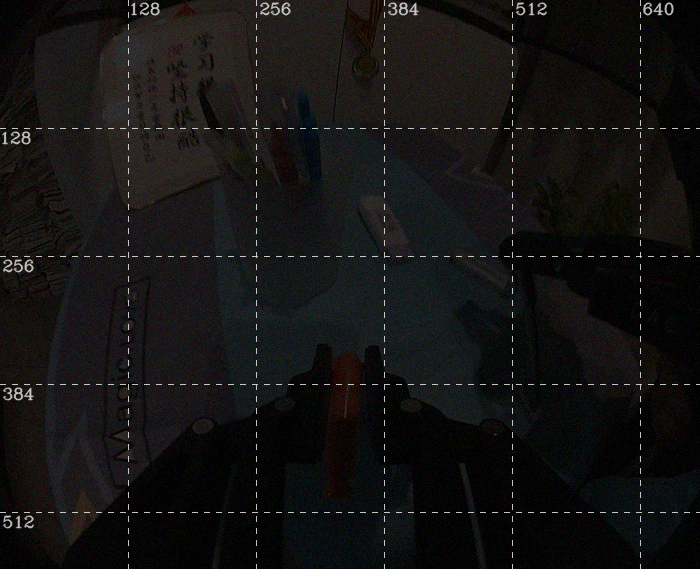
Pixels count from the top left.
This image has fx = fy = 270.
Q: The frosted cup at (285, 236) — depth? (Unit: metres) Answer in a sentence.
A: The frosted cup at (285, 236) lies at roughly 0.130 meters from the camera.
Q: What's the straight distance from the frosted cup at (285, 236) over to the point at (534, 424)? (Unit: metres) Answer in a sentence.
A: The vector from the frosted cup at (285, 236) to the point at (534, 424) has a length of 0.203 meters.
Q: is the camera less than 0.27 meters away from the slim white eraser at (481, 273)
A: Yep.
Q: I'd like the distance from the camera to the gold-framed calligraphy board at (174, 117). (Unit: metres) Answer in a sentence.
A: The camera sees the gold-framed calligraphy board at (174, 117) at a depth of 0.209 meters.
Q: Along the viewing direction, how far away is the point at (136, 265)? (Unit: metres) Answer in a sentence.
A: From where the picture was taken, the point at (136, 265) is about 0.182 meters away.
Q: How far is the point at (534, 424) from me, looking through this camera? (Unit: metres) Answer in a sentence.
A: Looking through the camera, the point at (534, 424) is about 0.137 meters away.
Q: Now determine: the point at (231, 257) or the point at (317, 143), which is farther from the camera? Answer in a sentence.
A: Given the point at (231, 257) and the point at (317, 143), the farther one from the lens is the point at (231, 257).
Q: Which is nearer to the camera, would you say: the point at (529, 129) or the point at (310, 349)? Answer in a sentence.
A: Looking at the point at (529, 129) and the point at (310, 349), what sits nearer the lens is the point at (310, 349).
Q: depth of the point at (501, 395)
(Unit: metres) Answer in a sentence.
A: Relative to the camera, the point at (501, 395) sits at a depth of 0.151 meters.
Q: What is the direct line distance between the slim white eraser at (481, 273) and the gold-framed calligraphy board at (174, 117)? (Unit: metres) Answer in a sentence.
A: The slim white eraser at (481, 273) and the gold-framed calligraphy board at (174, 117) are 0.358 meters apart.
